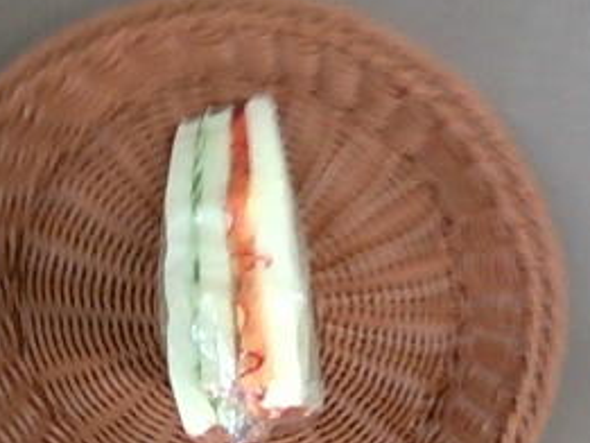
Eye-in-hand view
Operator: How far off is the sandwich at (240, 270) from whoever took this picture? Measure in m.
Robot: 0.351m.
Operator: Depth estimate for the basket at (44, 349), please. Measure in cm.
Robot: About 43.4cm from the camera.
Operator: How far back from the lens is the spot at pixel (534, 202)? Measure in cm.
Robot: About 37.2cm from the camera.
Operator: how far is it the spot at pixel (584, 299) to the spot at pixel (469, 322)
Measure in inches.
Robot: Roughly 2.6in.
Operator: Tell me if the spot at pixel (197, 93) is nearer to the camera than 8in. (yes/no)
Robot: no
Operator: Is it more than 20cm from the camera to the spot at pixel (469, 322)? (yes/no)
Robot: yes
